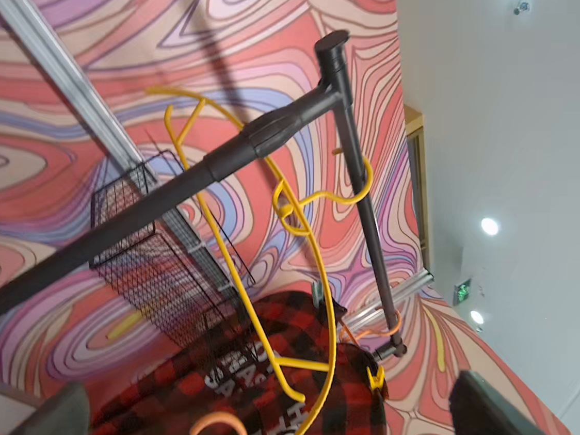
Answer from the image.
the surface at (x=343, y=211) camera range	82.2 cm
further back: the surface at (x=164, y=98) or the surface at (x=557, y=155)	the surface at (x=557, y=155)
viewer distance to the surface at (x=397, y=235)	95.7 cm
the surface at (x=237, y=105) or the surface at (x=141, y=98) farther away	the surface at (x=237, y=105)
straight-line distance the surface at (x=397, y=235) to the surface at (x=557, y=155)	125.9 cm
